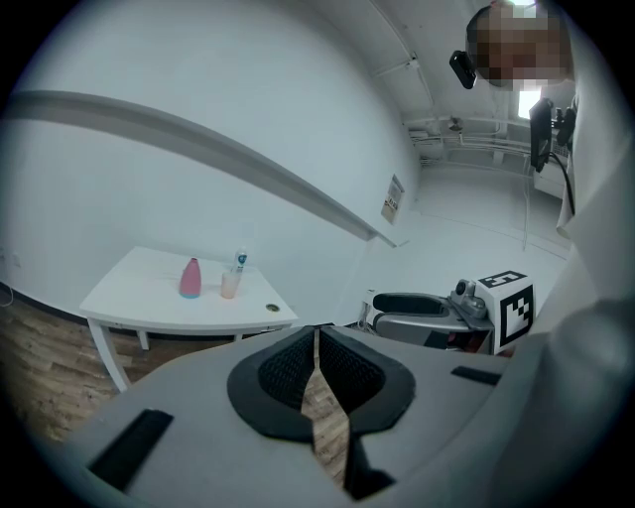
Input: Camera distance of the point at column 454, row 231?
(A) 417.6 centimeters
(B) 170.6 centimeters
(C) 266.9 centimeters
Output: (B)
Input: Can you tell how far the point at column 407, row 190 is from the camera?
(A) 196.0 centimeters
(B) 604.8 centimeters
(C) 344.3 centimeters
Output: (A)
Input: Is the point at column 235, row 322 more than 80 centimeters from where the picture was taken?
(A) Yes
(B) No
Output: (B)
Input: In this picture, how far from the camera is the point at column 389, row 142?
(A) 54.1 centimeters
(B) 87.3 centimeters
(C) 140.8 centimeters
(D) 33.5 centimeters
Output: (C)
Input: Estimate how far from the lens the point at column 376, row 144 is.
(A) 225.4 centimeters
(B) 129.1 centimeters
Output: (B)
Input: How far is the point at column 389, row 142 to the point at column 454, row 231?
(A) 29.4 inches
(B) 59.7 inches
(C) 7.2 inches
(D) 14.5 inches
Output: (B)
